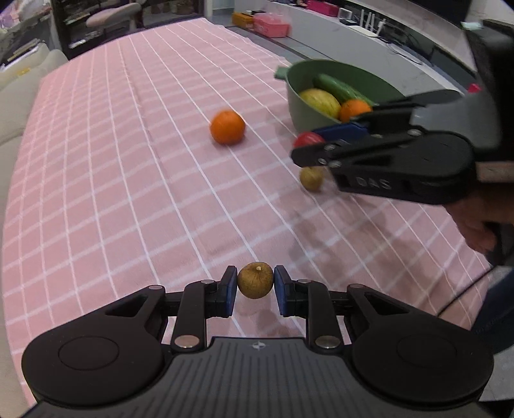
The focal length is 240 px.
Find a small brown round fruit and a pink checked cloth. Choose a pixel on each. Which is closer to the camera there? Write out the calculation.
Small brown round fruit: at (255, 280), depth ≈ 13.6 cm
Pink checked cloth: at (128, 161), depth ≈ 27.9 cm
Comparison: 13.6 < 27.9
Answer: small brown round fruit
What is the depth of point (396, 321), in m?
0.063
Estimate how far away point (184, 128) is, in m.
0.317
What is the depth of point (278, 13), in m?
1.586
